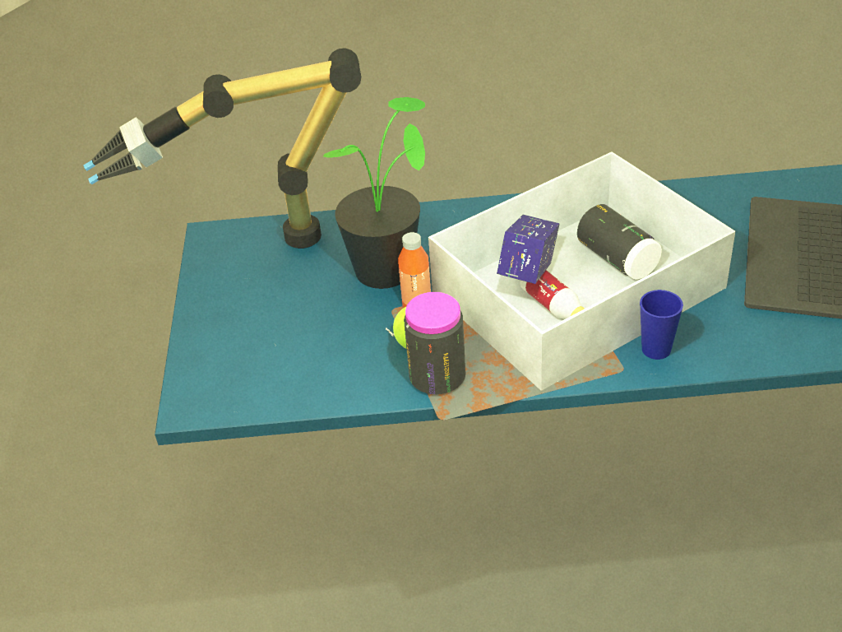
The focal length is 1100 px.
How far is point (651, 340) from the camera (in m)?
1.723
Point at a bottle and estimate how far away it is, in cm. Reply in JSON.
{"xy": [553, 295], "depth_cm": 180.9}
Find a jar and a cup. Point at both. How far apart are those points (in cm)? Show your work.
Jar: at (435, 342), depth ≈ 164.3 cm
Cup: at (659, 322), depth ≈ 168.8 cm
Offset in the image plane ≈ 34.5 cm
Depth offset = 168.8 - 164.3 = 4.5 cm
Total distance = √(offset in the image plane² + depth offset²) = √(34.5² + 4.5²) = 34.8 cm
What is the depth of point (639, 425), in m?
2.586
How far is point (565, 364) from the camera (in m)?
1.714
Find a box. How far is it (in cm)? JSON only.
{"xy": [528, 248], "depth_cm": 175.6}
